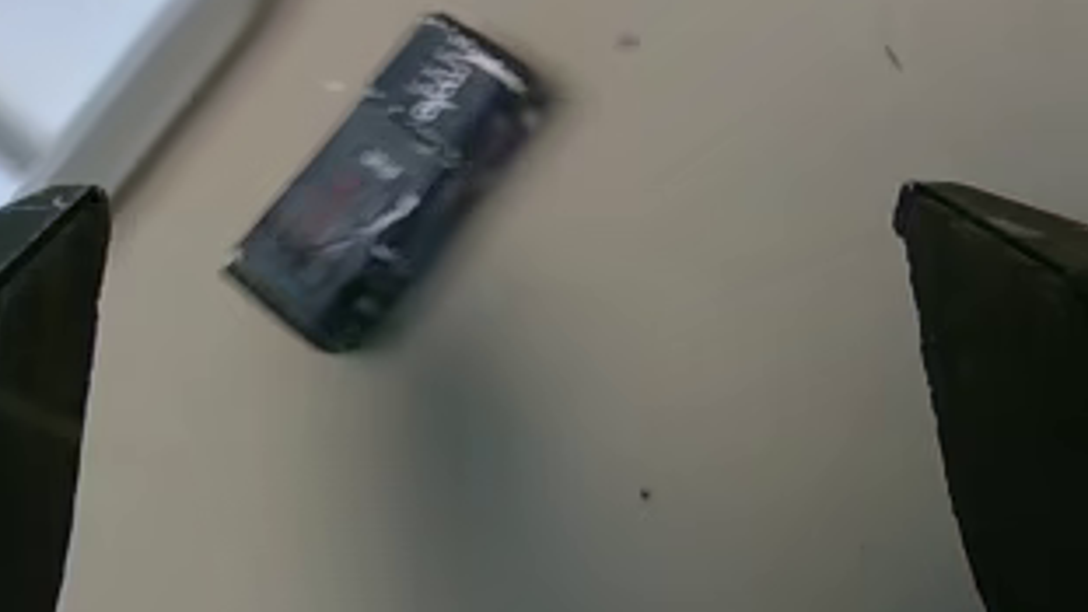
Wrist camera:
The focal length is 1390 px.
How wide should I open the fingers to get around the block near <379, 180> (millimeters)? 21 millimeters.
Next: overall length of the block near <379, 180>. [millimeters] 43 millimeters.
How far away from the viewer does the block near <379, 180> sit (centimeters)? 16.9 centimeters.
